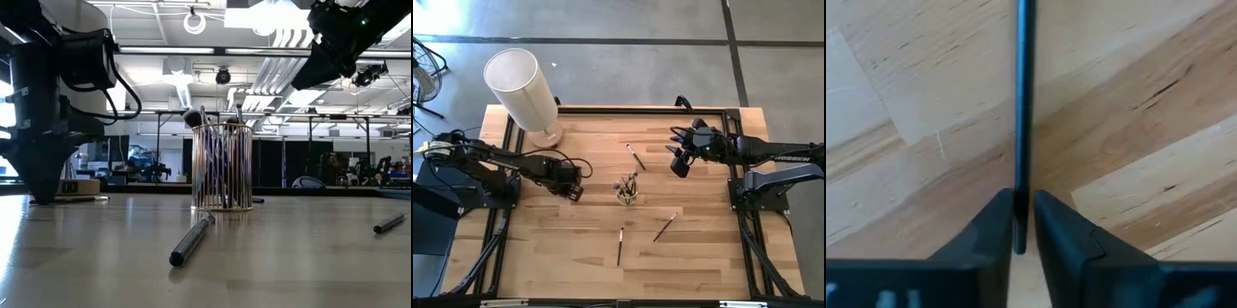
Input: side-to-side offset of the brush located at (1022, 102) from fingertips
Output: 0.3cm left
